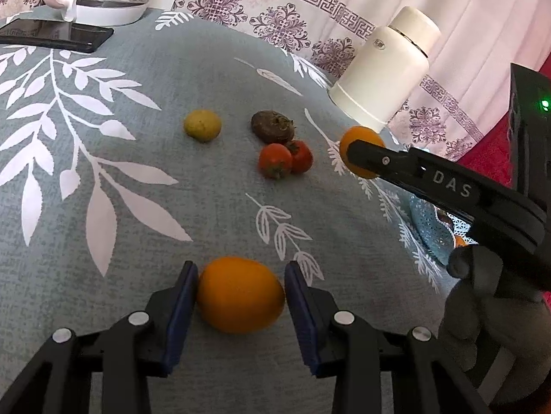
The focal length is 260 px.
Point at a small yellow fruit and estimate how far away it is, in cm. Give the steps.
Pixel: (202, 125)
Edge pixels: (186, 115), (219, 134)
Span in pixels = sqrt((219 - 186)**2 + (134 - 115)**2) = 38 px
Actual span ~ 2.9 cm
Depth = focal length * actual span / span in pixels = 260 * 2.9 / 38 = 19.8 cm
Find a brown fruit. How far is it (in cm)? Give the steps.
Pixel: (272, 126)
Edge pixels: (250, 126), (294, 128)
Span in pixels = sqrt((294 - 250)**2 + (128 - 126)**2) = 44 px
Actual span ~ 4.2 cm
Depth = focal length * actual span / span in pixels = 260 * 4.2 / 44 = 24.8 cm
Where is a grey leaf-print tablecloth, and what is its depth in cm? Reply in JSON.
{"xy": [26, 222], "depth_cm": 10.3}
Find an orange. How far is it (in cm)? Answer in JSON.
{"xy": [240, 294], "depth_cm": 10.2}
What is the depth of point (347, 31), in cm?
53.0
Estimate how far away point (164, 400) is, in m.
0.08
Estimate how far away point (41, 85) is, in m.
0.16
